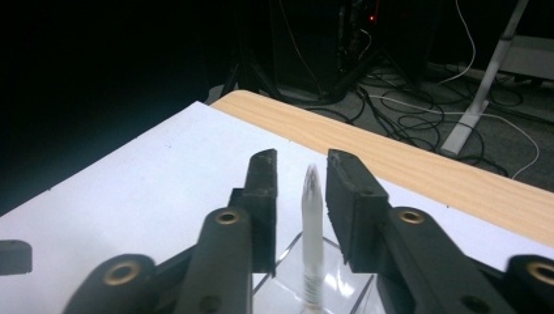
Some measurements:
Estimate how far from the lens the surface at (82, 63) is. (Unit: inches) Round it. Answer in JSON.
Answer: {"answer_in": 22}
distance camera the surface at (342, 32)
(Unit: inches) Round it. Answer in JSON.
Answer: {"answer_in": 53}
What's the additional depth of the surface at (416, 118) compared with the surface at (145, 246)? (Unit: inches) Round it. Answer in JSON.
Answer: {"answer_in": 44}
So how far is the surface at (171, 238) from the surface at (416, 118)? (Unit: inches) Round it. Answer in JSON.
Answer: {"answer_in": 55}
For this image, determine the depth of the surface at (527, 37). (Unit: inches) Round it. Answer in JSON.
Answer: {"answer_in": 43}
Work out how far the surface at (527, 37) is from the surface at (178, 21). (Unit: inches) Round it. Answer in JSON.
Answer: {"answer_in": 51}
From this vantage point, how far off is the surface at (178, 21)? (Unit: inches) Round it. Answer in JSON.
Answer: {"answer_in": 27}
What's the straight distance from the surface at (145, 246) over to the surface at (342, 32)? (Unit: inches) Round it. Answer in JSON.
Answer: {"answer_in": 53}
